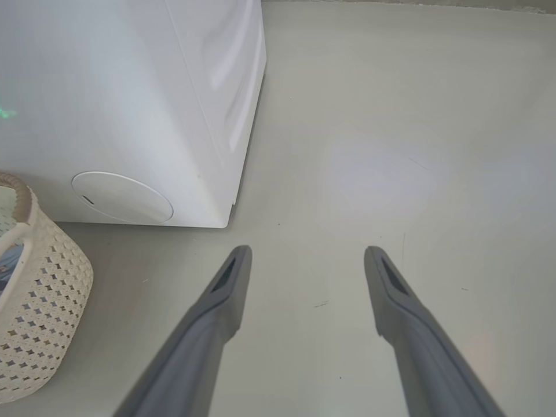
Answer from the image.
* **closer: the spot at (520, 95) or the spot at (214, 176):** The spot at (214, 176).
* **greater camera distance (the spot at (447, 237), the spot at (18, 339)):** The spot at (447, 237).
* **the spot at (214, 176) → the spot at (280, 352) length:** 19.8 cm.
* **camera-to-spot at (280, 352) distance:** 30.1 cm.
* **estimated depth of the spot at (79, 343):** 32.5 cm.
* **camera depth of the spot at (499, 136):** 44.5 cm.
